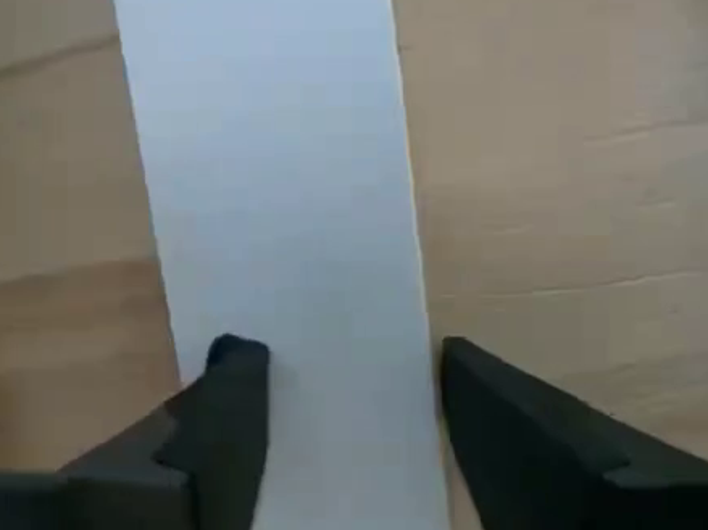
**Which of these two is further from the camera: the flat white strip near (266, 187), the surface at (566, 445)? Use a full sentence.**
For the flat white strip near (266, 187) versus the surface at (566, 445), the deeper object is the flat white strip near (266, 187).

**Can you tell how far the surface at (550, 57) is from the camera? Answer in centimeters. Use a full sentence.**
From where the picture was taken, the surface at (550, 57) is about 9.9 centimeters away.

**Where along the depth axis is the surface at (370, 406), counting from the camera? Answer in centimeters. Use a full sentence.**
The distance from the camera to the surface at (370, 406) is 10.8 centimeters.

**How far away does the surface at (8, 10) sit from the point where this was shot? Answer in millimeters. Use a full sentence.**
The surface at (8, 10) lies at roughly 99 millimeters from the camera.

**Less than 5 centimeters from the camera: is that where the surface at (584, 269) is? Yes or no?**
no

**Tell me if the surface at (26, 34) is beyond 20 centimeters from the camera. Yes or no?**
no

